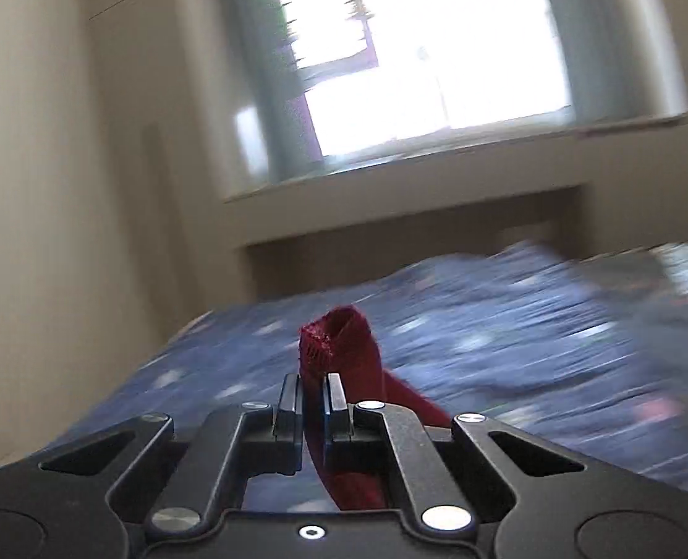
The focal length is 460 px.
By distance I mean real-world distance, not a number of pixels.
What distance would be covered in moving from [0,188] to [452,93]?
198.0cm

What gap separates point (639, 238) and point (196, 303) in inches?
72.46

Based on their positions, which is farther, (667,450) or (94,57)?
(94,57)

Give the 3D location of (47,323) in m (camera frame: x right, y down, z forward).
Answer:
(-1.105, 0.167, 1.467)

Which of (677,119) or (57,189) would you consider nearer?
(677,119)

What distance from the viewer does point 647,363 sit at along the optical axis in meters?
0.488

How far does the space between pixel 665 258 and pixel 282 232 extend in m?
1.346

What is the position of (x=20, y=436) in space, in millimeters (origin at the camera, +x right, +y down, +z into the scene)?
(-1101, 548, 1236)

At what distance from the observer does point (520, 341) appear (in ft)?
2.193

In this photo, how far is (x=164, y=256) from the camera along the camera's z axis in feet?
6.276

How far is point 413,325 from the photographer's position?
0.857 m

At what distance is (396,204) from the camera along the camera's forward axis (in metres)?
1.668

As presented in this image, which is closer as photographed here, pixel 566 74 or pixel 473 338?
pixel 473 338

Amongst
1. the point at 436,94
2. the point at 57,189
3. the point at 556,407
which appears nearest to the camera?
the point at 556,407

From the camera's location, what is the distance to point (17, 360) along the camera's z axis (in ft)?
4.273

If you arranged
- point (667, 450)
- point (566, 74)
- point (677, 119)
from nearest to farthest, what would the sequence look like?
1. point (667, 450)
2. point (677, 119)
3. point (566, 74)

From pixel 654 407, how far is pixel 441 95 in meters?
1.938

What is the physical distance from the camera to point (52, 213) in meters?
1.557

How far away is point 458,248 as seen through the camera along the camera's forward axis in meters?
1.794

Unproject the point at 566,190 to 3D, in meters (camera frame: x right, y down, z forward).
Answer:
(0.839, -0.330, 1.571)

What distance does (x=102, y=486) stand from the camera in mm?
60

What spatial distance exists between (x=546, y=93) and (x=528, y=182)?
0.697m

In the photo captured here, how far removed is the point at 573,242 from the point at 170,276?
168.2 cm
